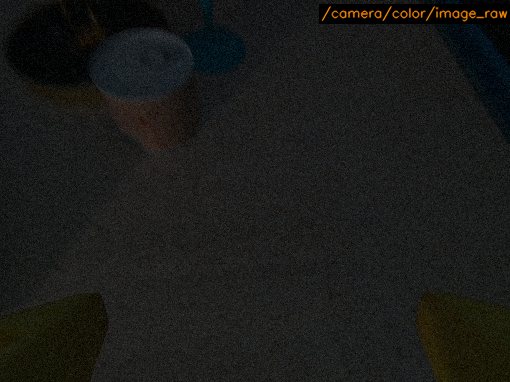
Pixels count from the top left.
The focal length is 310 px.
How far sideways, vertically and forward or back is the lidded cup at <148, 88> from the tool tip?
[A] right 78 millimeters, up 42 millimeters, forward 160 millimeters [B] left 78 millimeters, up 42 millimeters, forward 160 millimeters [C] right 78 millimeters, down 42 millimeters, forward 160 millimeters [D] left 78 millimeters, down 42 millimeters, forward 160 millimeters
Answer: [B]
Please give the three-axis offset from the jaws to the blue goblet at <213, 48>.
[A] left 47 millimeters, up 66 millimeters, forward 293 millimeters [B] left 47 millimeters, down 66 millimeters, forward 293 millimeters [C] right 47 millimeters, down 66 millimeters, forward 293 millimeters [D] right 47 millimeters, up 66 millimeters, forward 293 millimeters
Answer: [A]
